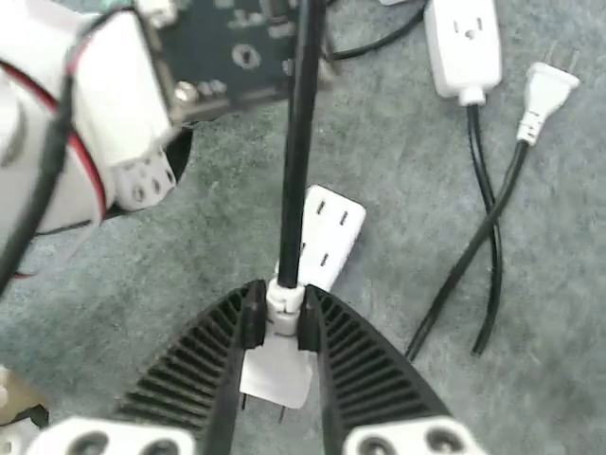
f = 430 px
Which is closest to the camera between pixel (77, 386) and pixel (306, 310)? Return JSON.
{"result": "pixel (306, 310)"}
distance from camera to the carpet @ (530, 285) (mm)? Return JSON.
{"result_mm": 229}
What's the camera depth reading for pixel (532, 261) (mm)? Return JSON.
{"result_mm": 231}
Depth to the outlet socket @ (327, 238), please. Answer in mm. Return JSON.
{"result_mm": 219}
